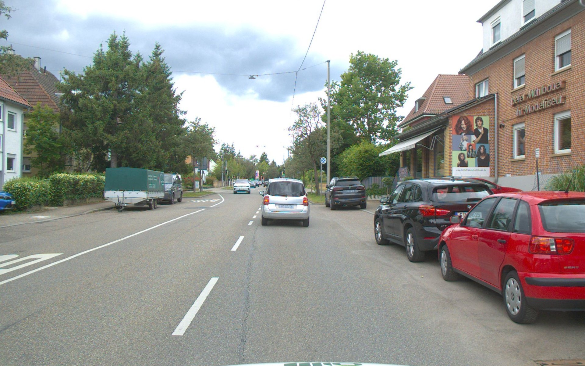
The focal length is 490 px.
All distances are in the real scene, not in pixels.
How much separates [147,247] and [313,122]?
3299 centimetres

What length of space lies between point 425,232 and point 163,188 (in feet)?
71.8

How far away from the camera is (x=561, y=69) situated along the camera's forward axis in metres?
20.1

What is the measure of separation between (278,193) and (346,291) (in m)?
9.30

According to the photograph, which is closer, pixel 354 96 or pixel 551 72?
pixel 551 72

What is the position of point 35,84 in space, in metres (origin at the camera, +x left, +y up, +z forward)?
(23.34, 8.13, 43.92)

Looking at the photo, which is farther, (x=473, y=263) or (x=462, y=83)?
(x=462, y=83)

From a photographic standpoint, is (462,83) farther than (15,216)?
Yes

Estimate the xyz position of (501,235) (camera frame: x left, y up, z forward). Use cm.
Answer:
(-251, -64, 606)

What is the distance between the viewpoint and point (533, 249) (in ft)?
17.4

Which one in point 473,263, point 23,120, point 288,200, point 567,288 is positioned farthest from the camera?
point 23,120

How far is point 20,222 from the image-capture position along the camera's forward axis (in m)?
17.7

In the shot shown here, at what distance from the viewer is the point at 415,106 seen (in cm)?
5376

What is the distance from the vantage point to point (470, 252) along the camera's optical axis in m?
7.05

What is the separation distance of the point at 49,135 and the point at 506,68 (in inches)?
1458

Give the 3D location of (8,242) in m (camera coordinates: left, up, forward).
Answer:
(7.24, -1.49, 12.33)

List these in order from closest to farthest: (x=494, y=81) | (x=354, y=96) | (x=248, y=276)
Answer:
(x=248, y=276) < (x=494, y=81) < (x=354, y=96)

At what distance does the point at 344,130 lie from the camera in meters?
43.2

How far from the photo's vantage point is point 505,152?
81.9 feet

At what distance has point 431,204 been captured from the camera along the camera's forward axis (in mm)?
9343

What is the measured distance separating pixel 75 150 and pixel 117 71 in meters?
7.35

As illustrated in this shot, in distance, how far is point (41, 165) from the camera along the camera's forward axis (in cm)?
4316

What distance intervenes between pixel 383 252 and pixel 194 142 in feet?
130
